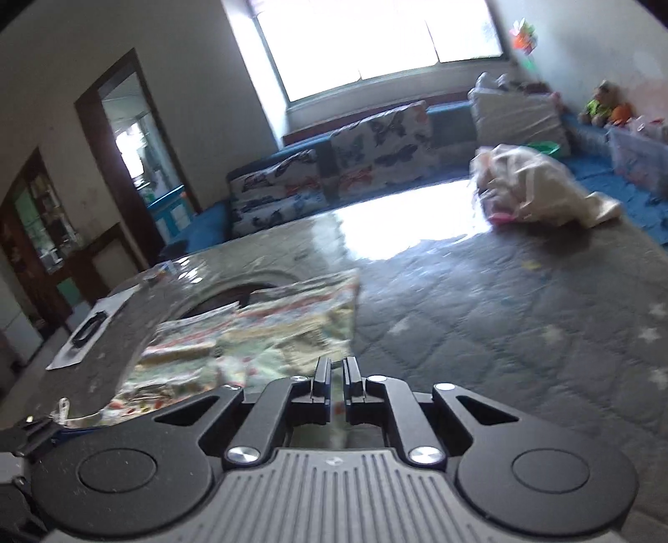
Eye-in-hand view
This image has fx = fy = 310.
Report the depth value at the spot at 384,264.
0.389 m.

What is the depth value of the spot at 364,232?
0.485 m.

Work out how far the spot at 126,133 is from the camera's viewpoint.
3.029 m.

